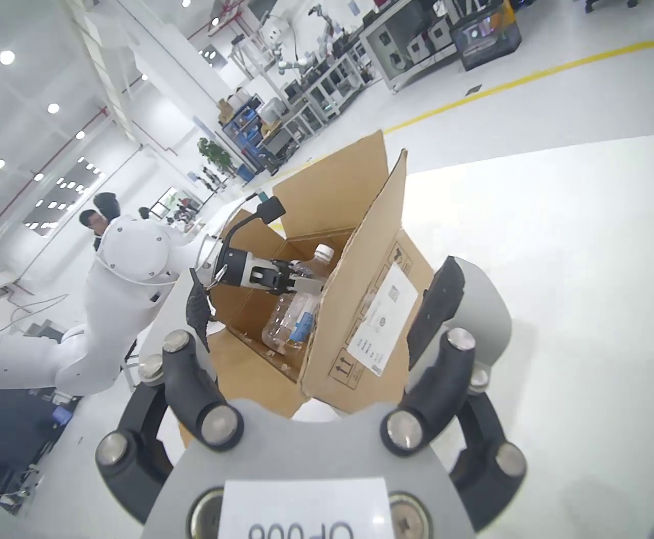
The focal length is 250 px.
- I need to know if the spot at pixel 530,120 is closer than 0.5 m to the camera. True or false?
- False.
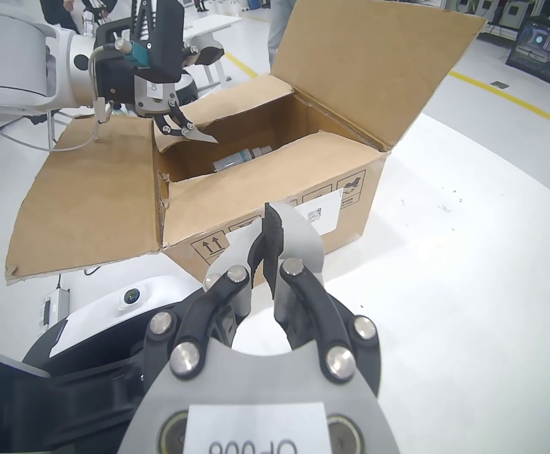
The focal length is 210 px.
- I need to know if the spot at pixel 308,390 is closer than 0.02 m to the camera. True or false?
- False.
